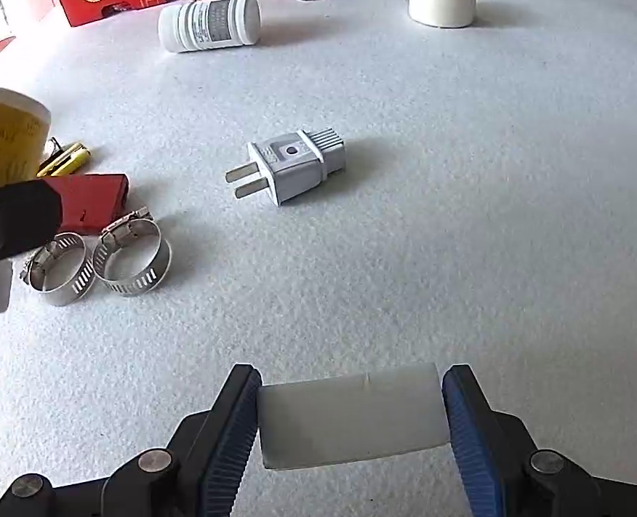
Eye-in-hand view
viewer distance to pixel 101,419 (cm) = 15.5
depth reading for pixel 627,276 (cm) = 16.6
depth of pixel 468,514 (cm) = 12.4
pixel 416,338 z distance from camera (cm) = 16.3
pixel 333,471 distance from lens (cm) = 13.8
dist pixel 627,276 to pixel 468,514 (cm) = 12.5
more distant: pixel 308,347 or pixel 406,150 = pixel 406,150
